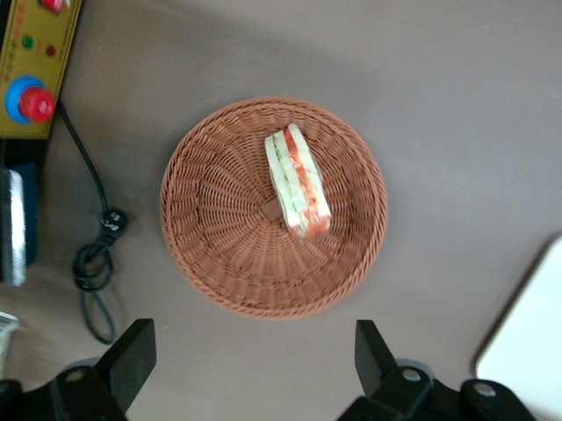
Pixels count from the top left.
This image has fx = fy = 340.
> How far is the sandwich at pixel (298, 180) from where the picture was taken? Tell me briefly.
Roughly 0.381 m from the viewpoint.
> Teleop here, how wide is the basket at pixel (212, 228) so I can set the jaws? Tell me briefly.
About 0.292 m.
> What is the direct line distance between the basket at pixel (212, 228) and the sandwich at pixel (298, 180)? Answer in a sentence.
They're about 0.169 m apart.
